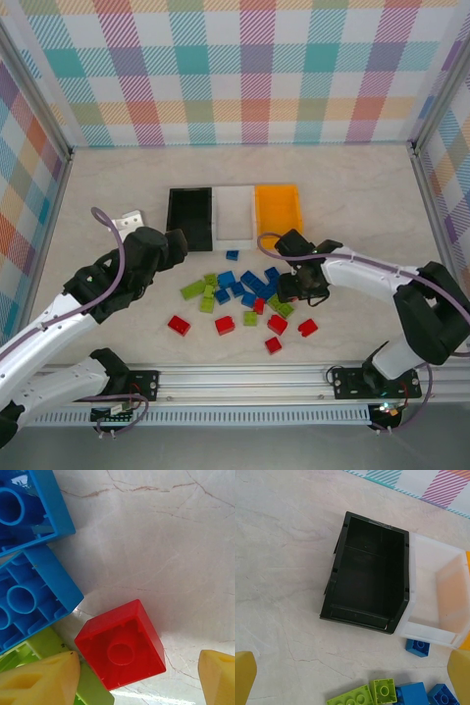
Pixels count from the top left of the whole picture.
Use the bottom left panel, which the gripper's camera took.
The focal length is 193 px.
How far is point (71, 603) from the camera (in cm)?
8.8
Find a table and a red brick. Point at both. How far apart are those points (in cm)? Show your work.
Table: pixel (201, 543), depth ≈ 9.2 cm
Red brick: pixel (120, 644), depth ≈ 8.6 cm
Difference in the image plane ≈ 6.0 cm
Depth difference = 9.2 - 8.6 = 0.6 cm
Distance = √(difference in the image plane² + depth difference²) = √(6.0² + 0.6²) = 6.0 cm
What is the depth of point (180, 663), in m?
0.114
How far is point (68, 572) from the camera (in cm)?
10.1
